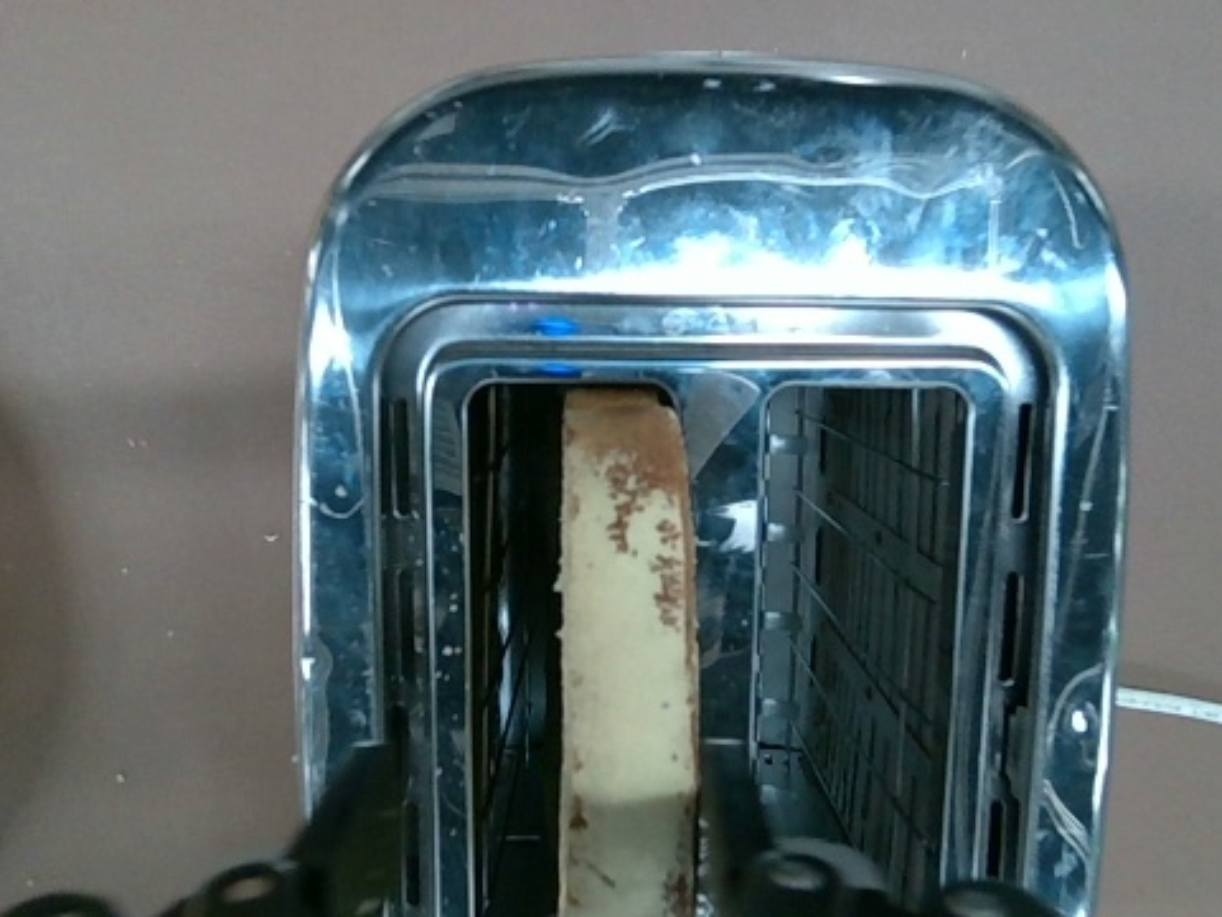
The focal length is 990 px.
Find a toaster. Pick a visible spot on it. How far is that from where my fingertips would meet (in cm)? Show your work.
Where the fingertips would meet: pixel (548, 791), depth ≈ 16.4 cm
Toaster: pixel (852, 262), depth ≈ 16.9 cm
Forward = object depth - fingertip depth = 16.9 - 16.4 = 0.5 cm
Right of the fingertips ≈ 5.2 cm
Down from the fingertips ≈ -8.9 cm
Straight-line distance = √(forward² + right² + down²) = √(0.5² + 5.2² + (-8.9)²) = 10.3 cm
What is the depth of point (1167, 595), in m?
0.363
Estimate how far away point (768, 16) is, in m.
0.335
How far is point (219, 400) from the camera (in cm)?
34.9
